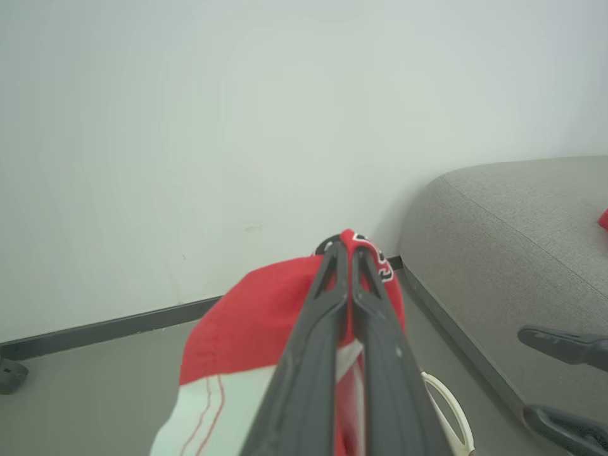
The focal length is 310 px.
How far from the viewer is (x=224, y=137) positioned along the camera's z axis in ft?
1.639

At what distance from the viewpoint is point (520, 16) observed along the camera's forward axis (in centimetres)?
51.6

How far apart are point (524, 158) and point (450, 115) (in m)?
0.302

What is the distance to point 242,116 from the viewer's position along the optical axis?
49.1 cm

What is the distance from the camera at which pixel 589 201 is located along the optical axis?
1.497 feet

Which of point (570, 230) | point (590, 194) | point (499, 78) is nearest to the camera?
point (570, 230)

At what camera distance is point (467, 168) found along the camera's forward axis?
2.044ft

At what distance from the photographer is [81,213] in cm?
49.9

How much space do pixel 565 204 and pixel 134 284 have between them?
2.528 feet

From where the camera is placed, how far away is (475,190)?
52.9cm

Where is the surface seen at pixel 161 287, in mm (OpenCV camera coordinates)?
(-271, 116, 619)

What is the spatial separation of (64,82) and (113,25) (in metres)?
0.092

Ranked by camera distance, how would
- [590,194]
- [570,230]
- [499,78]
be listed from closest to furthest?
[570,230] < [590,194] < [499,78]

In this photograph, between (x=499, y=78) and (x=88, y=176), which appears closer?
(x=88, y=176)

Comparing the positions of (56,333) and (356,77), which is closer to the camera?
(356,77)

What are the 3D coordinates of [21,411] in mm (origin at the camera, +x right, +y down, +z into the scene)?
(-466, 302, 520)

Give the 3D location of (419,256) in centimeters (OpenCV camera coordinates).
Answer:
(24.4, 6.1, 61.9)

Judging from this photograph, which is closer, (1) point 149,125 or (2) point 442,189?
(1) point 149,125

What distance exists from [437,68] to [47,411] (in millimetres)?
890

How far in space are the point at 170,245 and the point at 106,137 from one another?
200mm

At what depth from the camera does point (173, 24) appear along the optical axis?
15.90 inches

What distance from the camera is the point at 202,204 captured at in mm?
550

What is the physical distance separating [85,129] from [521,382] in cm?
72.9
